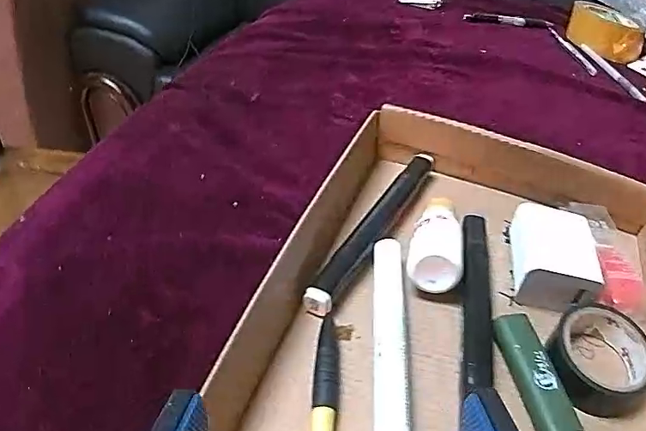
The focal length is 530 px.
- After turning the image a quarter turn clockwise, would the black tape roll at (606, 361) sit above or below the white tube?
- Below
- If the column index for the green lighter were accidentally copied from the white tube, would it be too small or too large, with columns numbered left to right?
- Too small
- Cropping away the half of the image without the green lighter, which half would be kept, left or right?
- Right
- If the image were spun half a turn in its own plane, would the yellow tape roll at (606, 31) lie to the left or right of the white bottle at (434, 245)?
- Left
